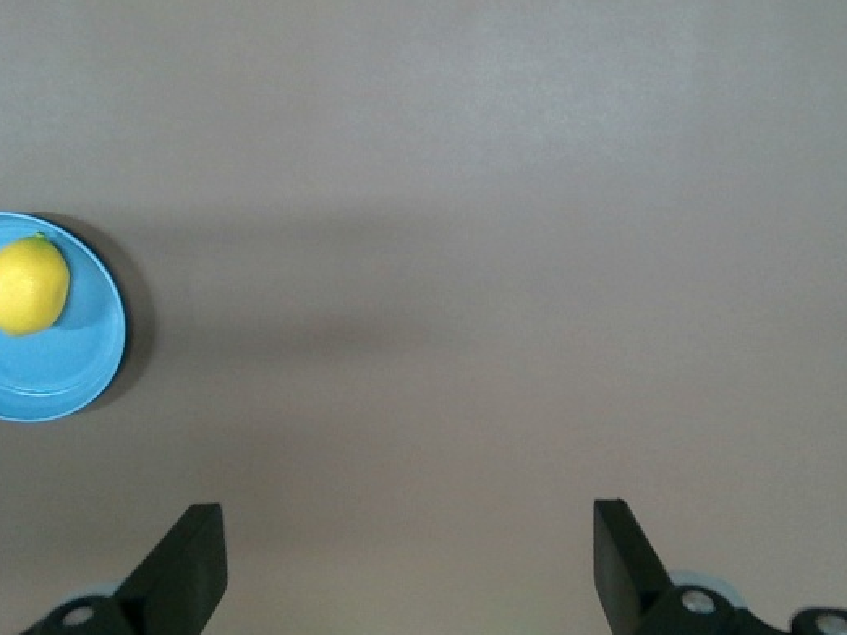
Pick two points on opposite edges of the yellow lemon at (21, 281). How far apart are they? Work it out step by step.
Actual span ≈ 7.9 cm
Opposite edges: (9, 242), (38, 330)
Span in pixels = √((38 − 9)² + (330 − 242)²) = 93 px
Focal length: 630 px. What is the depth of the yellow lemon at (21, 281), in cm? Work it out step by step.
Depth = focal length × actual span / span in pixels = 630 × 7.9 / 93 = 53.5 cm
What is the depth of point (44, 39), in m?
0.54
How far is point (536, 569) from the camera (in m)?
0.66
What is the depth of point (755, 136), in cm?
57.1
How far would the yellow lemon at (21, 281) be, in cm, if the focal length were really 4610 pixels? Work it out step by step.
Depth = focal length × actual span / span in pixels = 4610 × 7.9 / 93 = 391.6 cm
